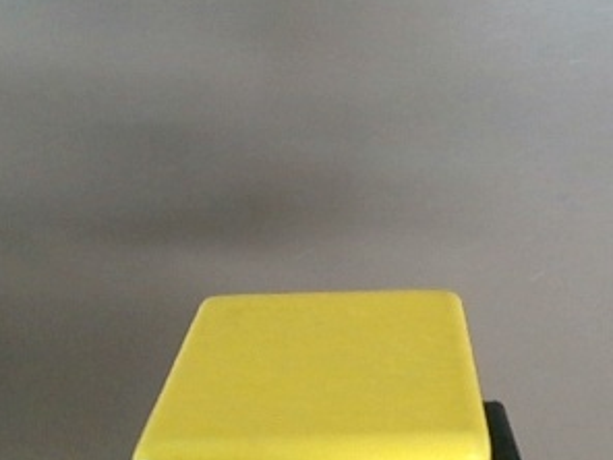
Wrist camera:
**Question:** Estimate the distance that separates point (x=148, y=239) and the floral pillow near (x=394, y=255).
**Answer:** No floral pillow in view, so I can't say.

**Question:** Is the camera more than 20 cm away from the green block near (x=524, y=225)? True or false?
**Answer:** I can't find the green block in this picture.

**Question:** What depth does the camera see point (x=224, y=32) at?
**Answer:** around 37.1 cm

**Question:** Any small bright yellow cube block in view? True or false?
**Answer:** true

